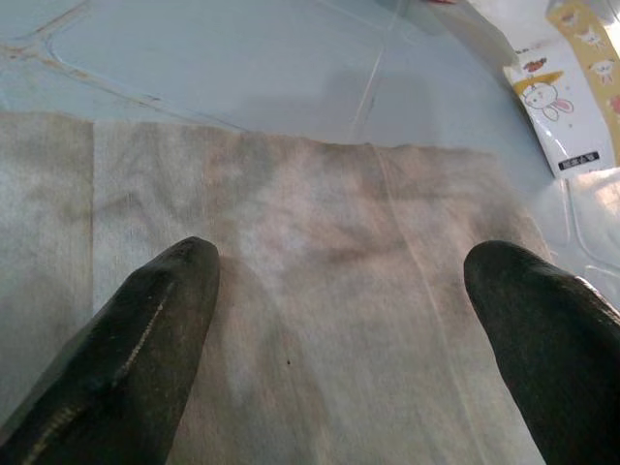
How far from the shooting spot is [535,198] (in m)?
0.181

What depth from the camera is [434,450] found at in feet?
0.315

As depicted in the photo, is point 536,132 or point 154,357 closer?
point 154,357

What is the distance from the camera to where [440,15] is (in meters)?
0.232

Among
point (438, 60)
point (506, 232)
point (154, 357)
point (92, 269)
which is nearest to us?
point (154, 357)

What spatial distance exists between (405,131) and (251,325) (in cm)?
11.1

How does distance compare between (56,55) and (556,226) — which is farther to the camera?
(556,226)

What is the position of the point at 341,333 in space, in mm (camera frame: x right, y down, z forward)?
(9, 28, 105)

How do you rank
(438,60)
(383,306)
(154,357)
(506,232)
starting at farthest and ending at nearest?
(438,60) > (506,232) > (383,306) > (154,357)

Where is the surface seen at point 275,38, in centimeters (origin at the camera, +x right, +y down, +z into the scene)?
(-1.4, -8.2, 16.7)

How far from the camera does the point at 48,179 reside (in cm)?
9.8

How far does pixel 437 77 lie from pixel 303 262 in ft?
0.463

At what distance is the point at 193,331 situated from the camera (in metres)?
0.079

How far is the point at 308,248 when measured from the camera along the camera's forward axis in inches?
4.57

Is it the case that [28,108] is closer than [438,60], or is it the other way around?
[28,108]

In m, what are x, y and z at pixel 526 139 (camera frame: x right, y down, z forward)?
(0.115, -0.047, 0.204)

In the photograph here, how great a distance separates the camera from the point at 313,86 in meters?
0.159

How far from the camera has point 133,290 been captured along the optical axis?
0.230 feet

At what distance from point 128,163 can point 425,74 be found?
154 millimetres

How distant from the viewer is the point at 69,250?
0.297 ft

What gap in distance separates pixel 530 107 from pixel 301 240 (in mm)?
149

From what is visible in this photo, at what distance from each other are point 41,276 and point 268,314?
0.052 meters

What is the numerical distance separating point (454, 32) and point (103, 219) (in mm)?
222
